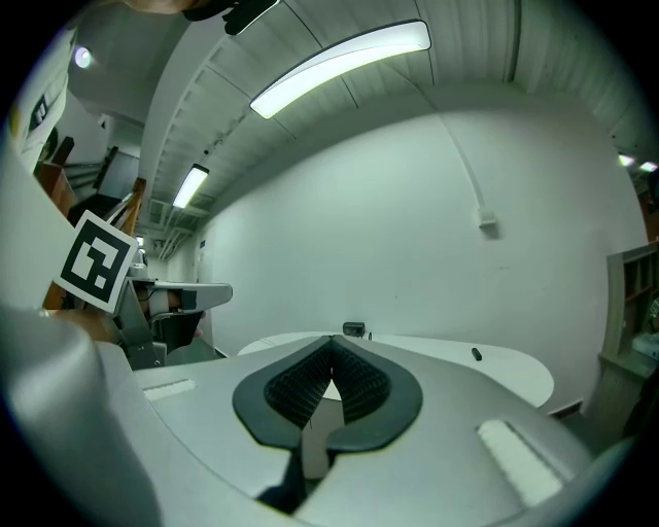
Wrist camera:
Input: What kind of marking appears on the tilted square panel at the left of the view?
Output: A black-and-white fiducial marker pattern
Input: What is the distance between the camera and the point near x=352, y=330, in inches? Just the number.
Output: 31.8
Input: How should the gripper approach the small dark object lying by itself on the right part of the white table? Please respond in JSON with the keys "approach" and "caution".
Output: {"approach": "Descend from above with the fingers open, then close them gently across the object's narrow sides.", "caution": "Avoid pressing the fingertips hard against the tabletop."}
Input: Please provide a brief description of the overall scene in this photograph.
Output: The wide-angle view shows an indoor room with a large, plain pale wall, a ceiling with bright elongated lights, and a white table bearing a few small dark items. A dark two-fingered gripper occupies the foreground, while other equipment and clutter appear on the left and shelving stands on the right.
Input: For this image, determine the depth of the spot at pixel x=426, y=308. Answer in inches. Just the number.
Output: 27.8
Input: Estimate depth: the spot at pixel x=309, y=209. Answer in inches. Just the number.
Output: 46.1
